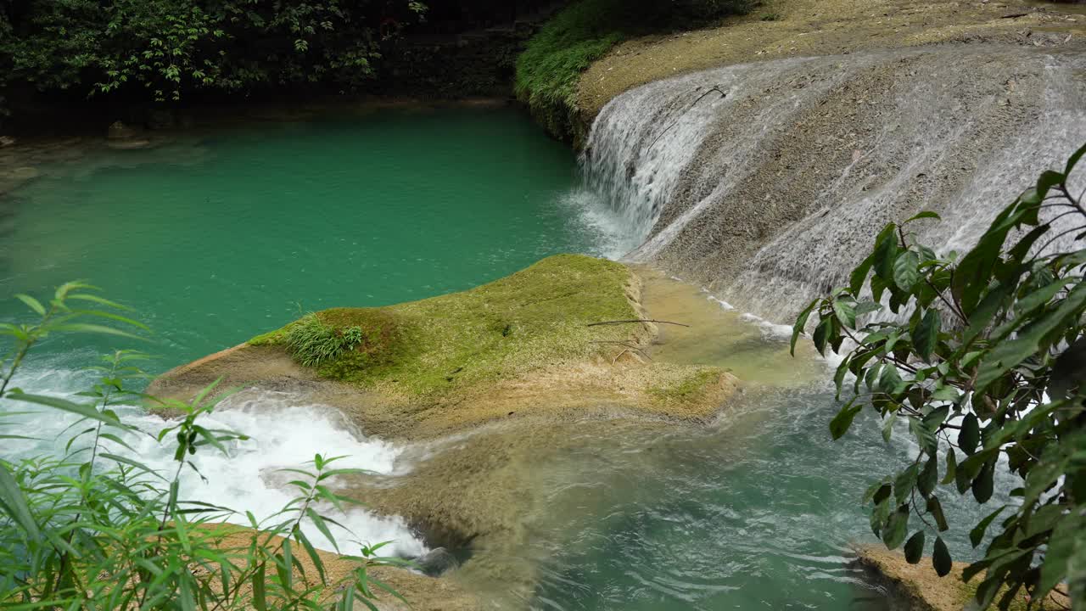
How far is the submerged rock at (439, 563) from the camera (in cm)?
474.2
